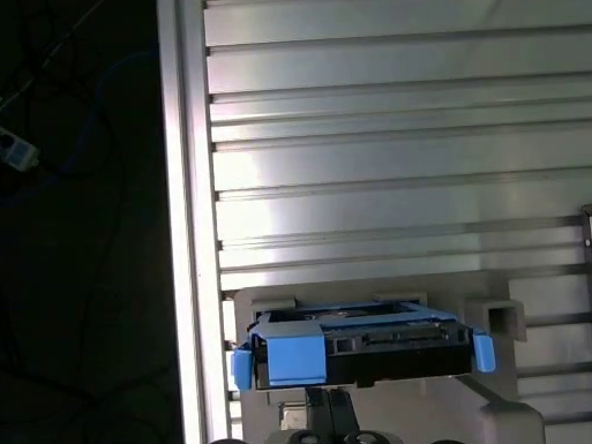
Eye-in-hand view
am i right that the disk located at 361,348 is further from camera than the ribbed worktop located at 390,125
Reply YES or NO. NO
The grey holder located at 503,322 — depth? about 13.2 inches
what is distance of the surface at 45,107 to the camera about 47.2 inches
From the camera, how far is the surface at 79,213? about 46.6 inches
Tell me the distance between the camera and the surface at 113,34. about 48.1 inches
From this vantage point, how far off is the surface at 61,309? about 45.8 inches
The surface at 216,99 or the surface at 125,21, which one's closer? the surface at 216,99
Checking: how far is the surface at 110,7 from my camera right now? about 48.3 inches
